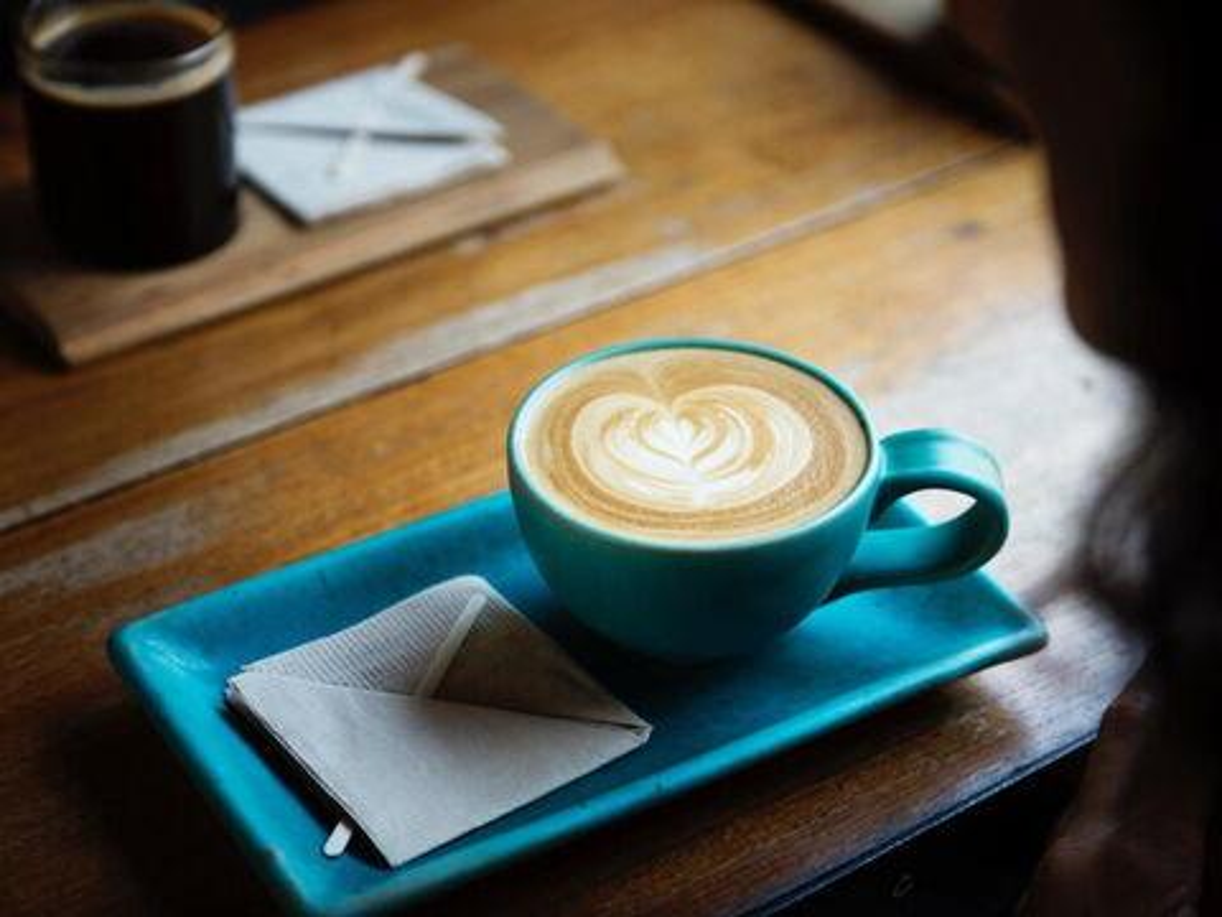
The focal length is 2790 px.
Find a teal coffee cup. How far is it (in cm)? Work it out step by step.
Location: (752, 564)
Endpoints: (518, 513), (1006, 518)
Apparent size = sqrt((1006 - 518)^2 + (518 - 513)^2) = 488 px
Actual size ≈ 12.0 cm
Distance from the camera = focal length * actual size / apparent size = 2790 * 12.0 / 488 = 68.6 cm
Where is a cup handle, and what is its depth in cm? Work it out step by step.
Location: (930, 538)
Endpoints: (838, 597), (981, 447)
Apparent size = sqrt((981 - 838)^2 + (597 - 447)^2) = 207 px
Actual size ≈ 5.2 cm
Distance from the camera = focal length * actual size / apparent size = 2790 * 5.2 / 207 = 70.1 cm
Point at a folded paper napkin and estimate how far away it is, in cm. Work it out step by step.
Location: (436, 714)
Endpoints: (227, 699), (645, 724)
Apparent size = sqrt((645 - 227)^2 + (724 - 699)^2) = 419 px
Actual size ≈ 10.3 cm
Distance from the camera = focal length * actual size / apparent size = 2790 * 10.3 / 419 = 68.6 cm
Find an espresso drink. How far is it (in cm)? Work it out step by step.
Location: (691, 444)
Endpoints: (520, 439), (866, 449)
Apparent size = sqrt((866 - 520)^2 + (449 - 439)^2) = 346 px
Actual size ≈ 8.7 cm
Distance from the camera = focal length * actual size / apparent size = 2790 * 8.7 / 346 = 70.2 cm
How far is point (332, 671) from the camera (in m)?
0.697
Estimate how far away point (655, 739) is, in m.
0.688
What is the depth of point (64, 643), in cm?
73.7
